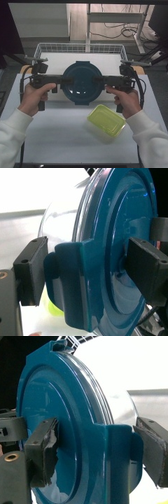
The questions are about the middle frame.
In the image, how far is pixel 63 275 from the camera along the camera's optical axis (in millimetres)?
86

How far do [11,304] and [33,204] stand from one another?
46.3cm

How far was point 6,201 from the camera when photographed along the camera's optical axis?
1.317 ft

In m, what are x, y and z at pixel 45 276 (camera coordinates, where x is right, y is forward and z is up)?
(-0.025, 0.097, -0.016)

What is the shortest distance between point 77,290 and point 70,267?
0.013 meters

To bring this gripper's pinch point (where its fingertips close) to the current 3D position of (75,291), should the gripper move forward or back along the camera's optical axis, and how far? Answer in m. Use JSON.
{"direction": "back", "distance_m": 0.023}

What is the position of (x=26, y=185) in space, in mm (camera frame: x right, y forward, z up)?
(-189, 492, 220)

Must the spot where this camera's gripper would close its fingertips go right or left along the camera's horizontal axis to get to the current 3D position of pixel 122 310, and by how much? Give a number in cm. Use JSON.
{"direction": "right", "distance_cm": 3.2}

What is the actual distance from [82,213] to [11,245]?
1.000ft

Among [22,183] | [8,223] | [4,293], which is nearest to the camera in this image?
[4,293]

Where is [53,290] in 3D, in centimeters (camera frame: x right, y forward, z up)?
(-2.1, 10.4, -2.6)

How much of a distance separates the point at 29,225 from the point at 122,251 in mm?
346

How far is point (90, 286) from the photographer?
8.4 cm

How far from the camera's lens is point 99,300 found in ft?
0.306

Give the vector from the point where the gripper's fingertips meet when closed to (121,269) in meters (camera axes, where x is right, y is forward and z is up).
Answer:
(0.029, 0.012, -0.018)

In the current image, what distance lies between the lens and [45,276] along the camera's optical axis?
0.098 metres

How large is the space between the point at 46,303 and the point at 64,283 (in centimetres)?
28.6

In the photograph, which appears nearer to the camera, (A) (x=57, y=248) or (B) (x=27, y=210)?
(A) (x=57, y=248)

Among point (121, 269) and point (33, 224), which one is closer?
point (121, 269)

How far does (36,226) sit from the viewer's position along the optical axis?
42.3cm

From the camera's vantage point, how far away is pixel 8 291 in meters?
0.060

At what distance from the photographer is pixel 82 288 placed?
3.27 inches

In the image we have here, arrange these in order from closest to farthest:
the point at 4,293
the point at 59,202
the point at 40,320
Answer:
the point at 4,293 < the point at 59,202 < the point at 40,320

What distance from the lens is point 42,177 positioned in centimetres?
56.9

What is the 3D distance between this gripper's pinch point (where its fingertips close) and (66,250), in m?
0.028

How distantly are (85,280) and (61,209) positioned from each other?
8.6 centimetres

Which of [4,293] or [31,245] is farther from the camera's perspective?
[31,245]
